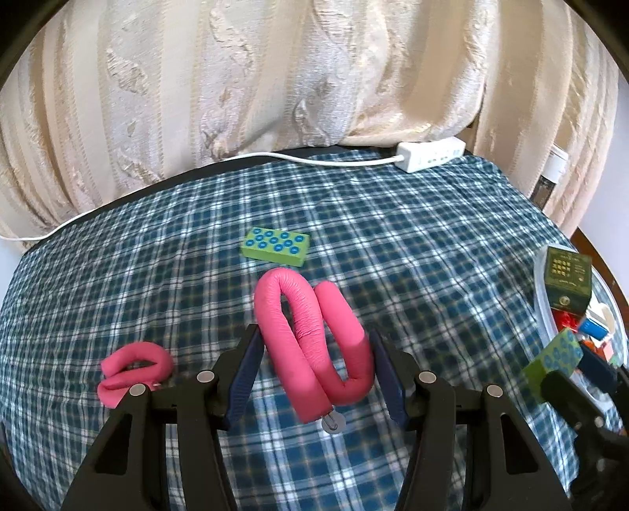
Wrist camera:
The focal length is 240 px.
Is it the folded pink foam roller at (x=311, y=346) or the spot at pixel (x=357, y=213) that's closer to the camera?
The folded pink foam roller at (x=311, y=346)
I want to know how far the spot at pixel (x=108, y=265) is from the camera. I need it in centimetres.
Roughly 22.9 centimetres
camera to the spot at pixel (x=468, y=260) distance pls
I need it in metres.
Roughly 0.223 metres
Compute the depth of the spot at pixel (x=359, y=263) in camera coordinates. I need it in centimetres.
Roughly 22.4 centimetres
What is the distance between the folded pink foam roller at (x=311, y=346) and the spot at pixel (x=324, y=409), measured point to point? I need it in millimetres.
Roughly 29 millimetres
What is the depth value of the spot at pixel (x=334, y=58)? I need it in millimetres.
Roughly 222 millimetres
